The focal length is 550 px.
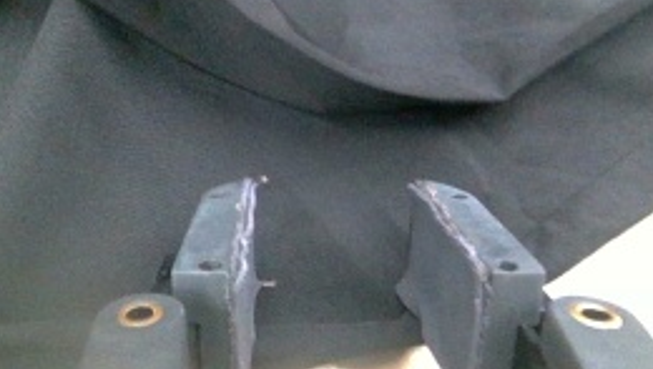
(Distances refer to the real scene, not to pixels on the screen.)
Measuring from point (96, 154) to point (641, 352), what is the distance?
0.394 ft

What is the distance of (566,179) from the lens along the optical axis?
158 mm

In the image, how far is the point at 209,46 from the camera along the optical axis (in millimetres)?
142

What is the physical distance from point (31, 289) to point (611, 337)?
0.113 m

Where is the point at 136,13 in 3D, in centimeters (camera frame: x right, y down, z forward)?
(-5.0, -4.5, 14.0)

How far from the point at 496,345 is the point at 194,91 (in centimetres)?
10.5

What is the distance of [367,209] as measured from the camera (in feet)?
0.469

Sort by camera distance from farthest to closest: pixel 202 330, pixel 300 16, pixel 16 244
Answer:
pixel 300 16, pixel 16 244, pixel 202 330

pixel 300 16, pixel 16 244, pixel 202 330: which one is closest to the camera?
pixel 202 330

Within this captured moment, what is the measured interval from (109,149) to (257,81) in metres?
0.042

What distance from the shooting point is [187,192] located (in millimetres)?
136

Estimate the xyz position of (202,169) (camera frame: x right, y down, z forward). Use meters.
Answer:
(-0.032, -0.004, 0.140)

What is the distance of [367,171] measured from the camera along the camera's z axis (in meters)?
0.149

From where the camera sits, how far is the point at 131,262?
0.416 ft

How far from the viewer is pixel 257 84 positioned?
0.145 metres

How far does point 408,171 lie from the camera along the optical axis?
15.1cm

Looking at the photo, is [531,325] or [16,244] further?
[16,244]

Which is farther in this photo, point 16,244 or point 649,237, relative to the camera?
point 649,237

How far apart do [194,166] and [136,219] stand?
0.065 ft

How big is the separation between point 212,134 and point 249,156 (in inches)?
0.47

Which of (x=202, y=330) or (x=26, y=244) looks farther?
(x=26, y=244)

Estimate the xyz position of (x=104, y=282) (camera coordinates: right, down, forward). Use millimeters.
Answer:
(-52, 23, 123)

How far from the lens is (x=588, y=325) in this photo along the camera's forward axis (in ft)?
0.224
